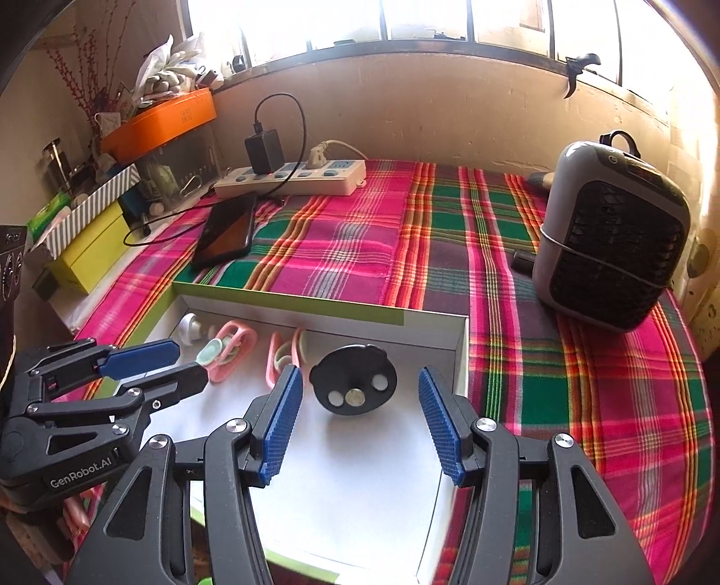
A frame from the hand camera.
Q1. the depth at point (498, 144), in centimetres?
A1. 36.4 centimetres

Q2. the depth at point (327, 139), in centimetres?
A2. 45.0 centimetres

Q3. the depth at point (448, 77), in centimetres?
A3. 31.2 centimetres

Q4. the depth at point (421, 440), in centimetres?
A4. 13.7 centimetres

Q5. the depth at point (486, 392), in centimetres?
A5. 15.2 centimetres

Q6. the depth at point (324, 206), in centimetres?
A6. 32.6 centimetres

